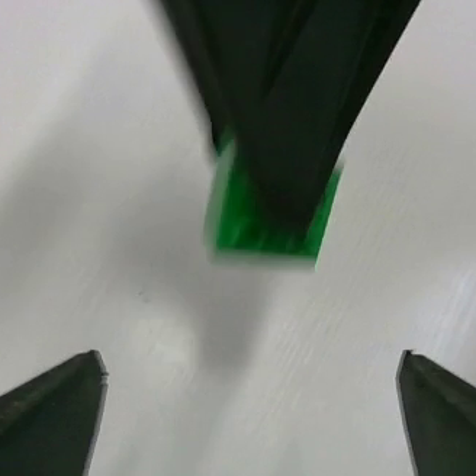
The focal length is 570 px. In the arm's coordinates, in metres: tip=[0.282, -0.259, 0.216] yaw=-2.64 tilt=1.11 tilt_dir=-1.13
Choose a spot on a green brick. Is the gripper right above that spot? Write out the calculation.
Green brick: at (237, 230)
Going straight down, the gripper lands at: (226, 406)
Error right in the image ≈ -0.004 m
Error up in the image ≈ 0.037 m
Image right, in the arm's axes = (cos(yaw), sin(yaw)) = (cos(-2.64), sin(-2.64)) = (-0.877, -0.481)
Image up, in the arm's axes = (-sin(yaw), cos(yaw)) = (0.481, -0.877)
Move = error right × image right + error up × image up = -0.004 × (-0.877, -0.481) + 0.037 × (0.481, -0.877) = (0.021, -0.031) m
New position = tip + move = (0.282, -0.259) + (0.021, -0.031) = (0.303, -0.290) m
Length of the move = √(0.021² + (-0.031)²) = 0.037 m
Lined up (within 0.02 m)? 0.037 ≥ 0.02, so no
